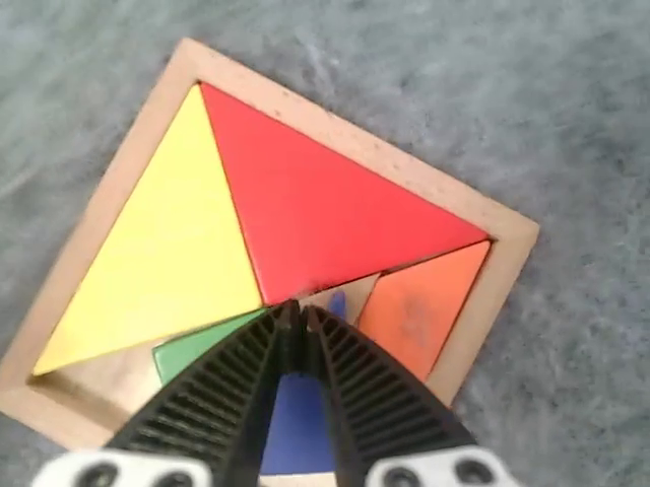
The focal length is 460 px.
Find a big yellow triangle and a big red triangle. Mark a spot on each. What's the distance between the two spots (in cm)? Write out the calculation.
Big yellow triangle: pixel (170, 273), depth ≈ 13.6 cm
Big red triangle: pixel (326, 223), depth ≈ 13.6 cm
Gap across the image ≈ 4.8 cm
Depth gap = 13.6 - 13.6 = 0.0 cm
Distance = √(gap across the image² + depth gap²) = √(4.8² + 0.0²) = 4.8 cm
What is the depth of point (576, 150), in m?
0.144
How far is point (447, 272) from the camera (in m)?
0.135
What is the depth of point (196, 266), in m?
0.136
